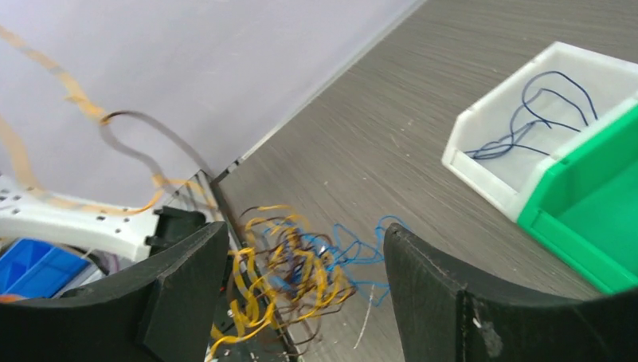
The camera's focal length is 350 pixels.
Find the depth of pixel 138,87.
roughly 65.3 centimeters
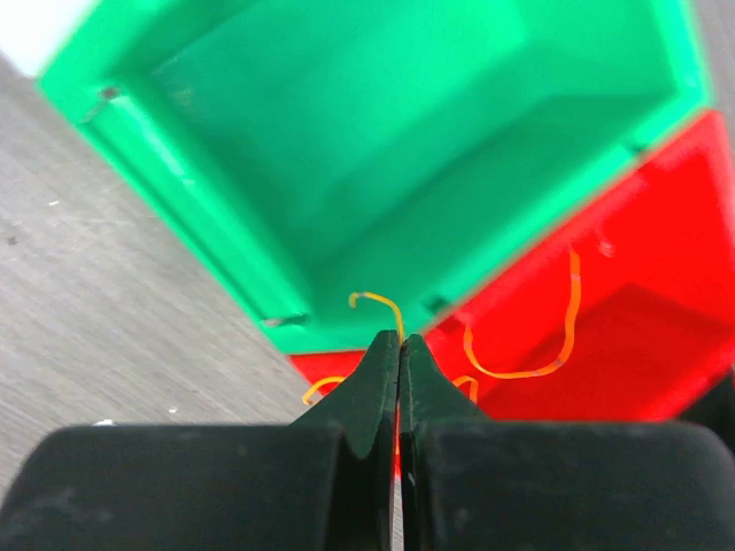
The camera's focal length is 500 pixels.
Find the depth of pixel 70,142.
roughly 18.7 centimeters
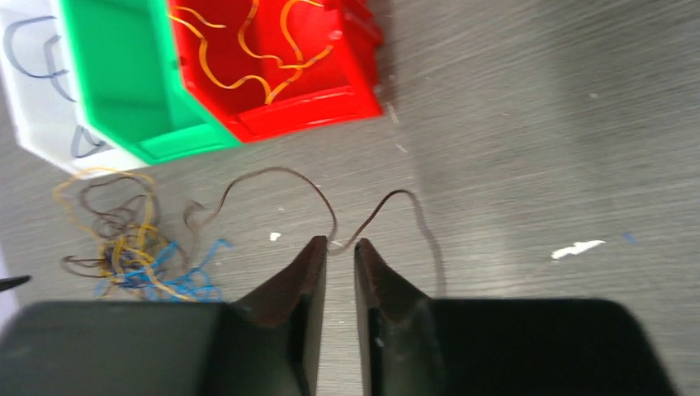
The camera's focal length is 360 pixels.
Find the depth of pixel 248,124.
roughly 26.6 centimeters
